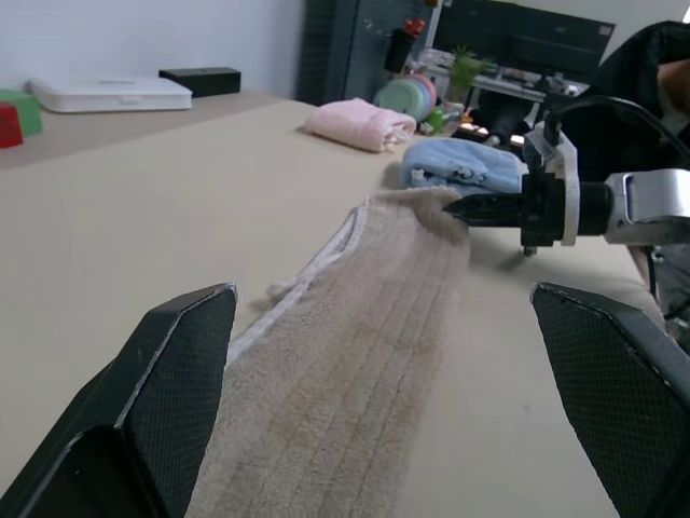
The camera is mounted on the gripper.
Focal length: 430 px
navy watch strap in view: no
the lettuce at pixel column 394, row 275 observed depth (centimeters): can't see any lettuce
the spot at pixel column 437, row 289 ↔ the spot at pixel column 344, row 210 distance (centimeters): 14.1
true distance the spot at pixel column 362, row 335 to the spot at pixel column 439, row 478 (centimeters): 9.7
